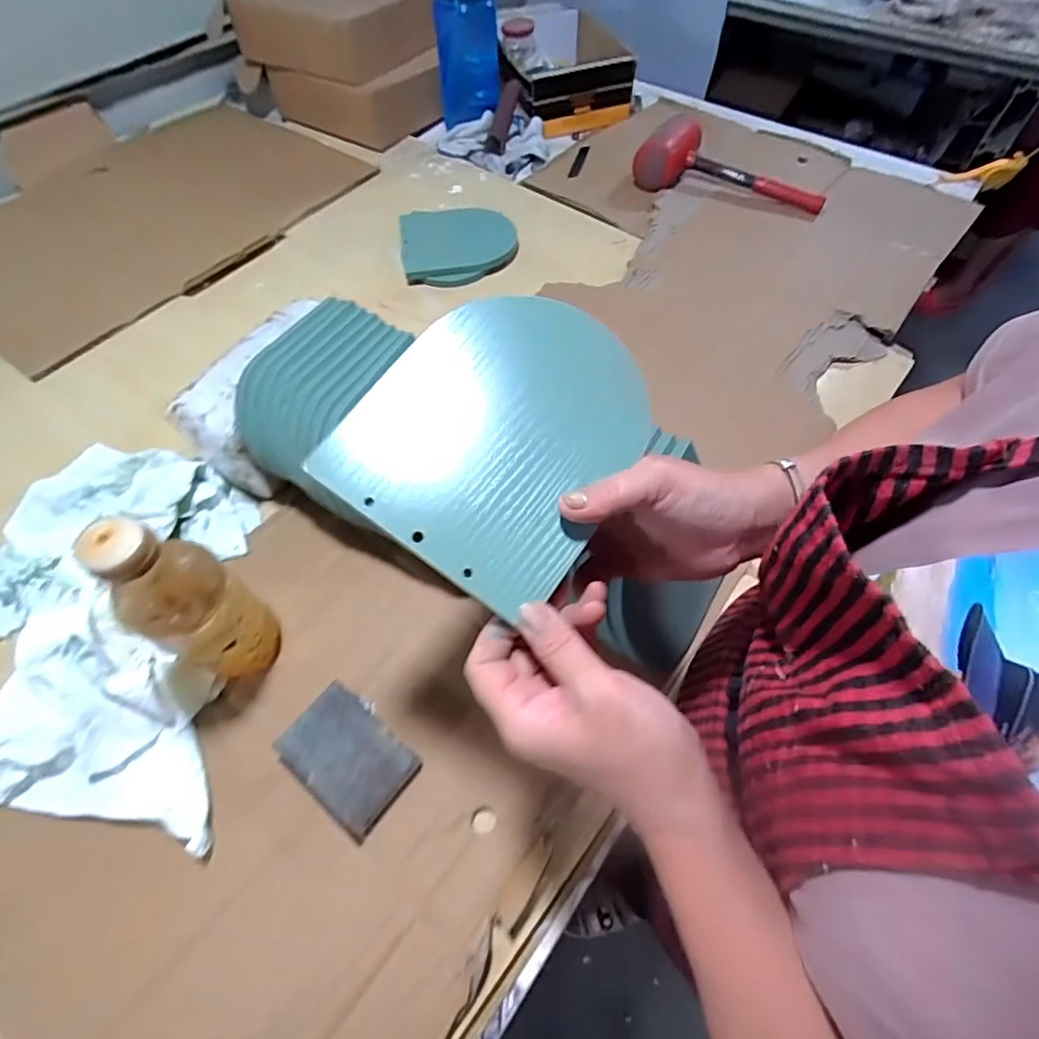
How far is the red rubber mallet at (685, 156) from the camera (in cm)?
85.6
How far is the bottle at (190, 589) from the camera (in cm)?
40.6
